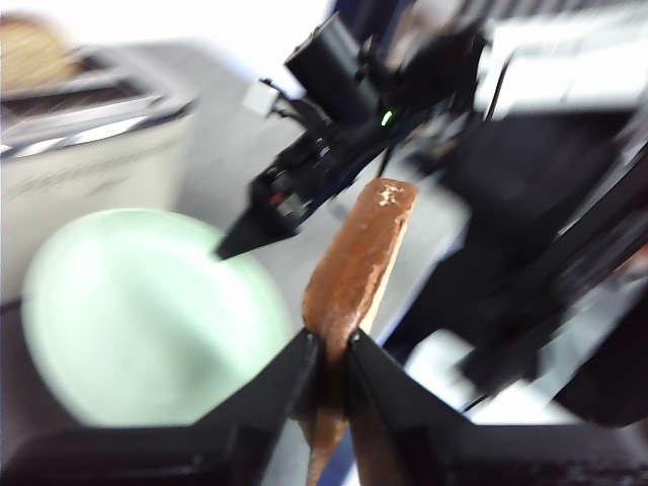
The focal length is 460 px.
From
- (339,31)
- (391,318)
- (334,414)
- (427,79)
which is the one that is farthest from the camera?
(391,318)

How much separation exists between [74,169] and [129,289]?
0.360ft

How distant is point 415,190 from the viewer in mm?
156

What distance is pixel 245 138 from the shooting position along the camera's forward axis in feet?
2.814

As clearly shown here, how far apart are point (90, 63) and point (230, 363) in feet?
1.102

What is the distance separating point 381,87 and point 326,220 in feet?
1.264

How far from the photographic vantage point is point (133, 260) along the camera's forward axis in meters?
0.419

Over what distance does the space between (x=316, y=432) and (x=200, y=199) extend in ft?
1.930

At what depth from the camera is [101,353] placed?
365 mm

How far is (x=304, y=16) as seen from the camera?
1.484 meters

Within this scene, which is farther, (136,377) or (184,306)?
(184,306)

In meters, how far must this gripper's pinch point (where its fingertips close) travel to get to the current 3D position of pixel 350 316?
0.020

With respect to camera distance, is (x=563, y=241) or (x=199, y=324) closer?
(x=199, y=324)

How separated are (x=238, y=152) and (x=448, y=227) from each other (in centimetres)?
42.4

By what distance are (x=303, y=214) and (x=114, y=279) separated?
176mm

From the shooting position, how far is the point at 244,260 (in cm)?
44.8

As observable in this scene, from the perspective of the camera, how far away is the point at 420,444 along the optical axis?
0.063 metres

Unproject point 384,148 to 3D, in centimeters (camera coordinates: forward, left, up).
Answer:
(40.1, -4.6, 8.3)

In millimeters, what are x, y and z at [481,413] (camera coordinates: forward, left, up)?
(551, -179, -203)

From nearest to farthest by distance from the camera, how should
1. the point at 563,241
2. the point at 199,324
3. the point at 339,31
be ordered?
the point at 339,31 < the point at 199,324 < the point at 563,241

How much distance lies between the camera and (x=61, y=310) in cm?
35.9

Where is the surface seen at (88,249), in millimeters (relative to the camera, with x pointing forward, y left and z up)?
(399, 210, -5)

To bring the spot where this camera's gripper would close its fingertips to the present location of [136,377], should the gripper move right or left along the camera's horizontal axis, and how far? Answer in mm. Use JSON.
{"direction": "left", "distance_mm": 155}

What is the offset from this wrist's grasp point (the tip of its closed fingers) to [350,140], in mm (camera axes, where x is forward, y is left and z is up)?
(253, -16, 114)

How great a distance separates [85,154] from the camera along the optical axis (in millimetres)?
381

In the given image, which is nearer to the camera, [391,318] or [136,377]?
[136,377]

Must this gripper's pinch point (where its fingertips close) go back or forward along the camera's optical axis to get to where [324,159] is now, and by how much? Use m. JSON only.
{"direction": "forward", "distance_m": 0.253}
